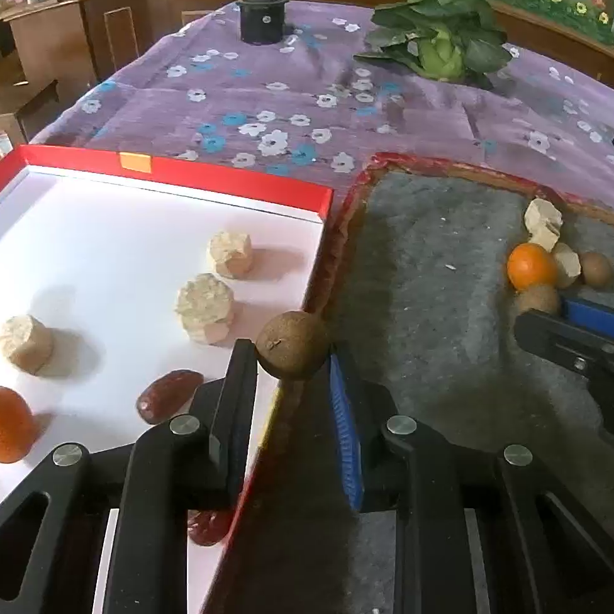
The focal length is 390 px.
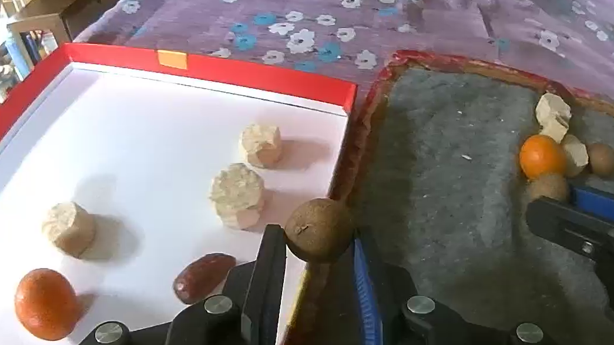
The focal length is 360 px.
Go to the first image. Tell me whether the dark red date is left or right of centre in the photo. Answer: left
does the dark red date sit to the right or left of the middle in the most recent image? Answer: left
